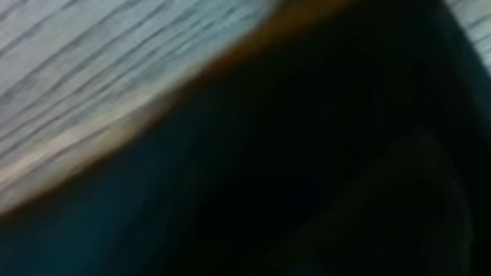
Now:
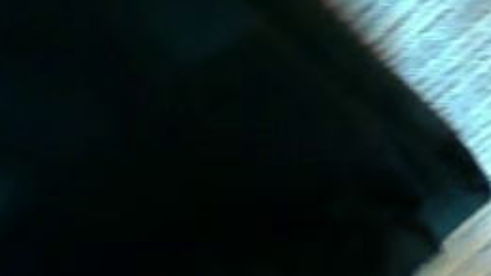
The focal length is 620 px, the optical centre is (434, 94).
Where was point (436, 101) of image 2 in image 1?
out of view
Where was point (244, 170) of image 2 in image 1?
out of view
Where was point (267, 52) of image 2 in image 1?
out of view
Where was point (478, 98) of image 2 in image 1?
out of view
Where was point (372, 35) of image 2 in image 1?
out of view
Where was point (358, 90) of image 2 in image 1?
out of view
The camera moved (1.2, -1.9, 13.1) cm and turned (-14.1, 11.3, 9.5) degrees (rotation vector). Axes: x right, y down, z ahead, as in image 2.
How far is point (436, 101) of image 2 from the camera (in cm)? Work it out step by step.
Match in image 1: out of view, so can't triangulate
Estimated depth ≈ 11.4 cm
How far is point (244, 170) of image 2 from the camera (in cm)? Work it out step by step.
Match in image 1: out of view, so can't triangulate
Estimated depth ≈ 10.1 cm
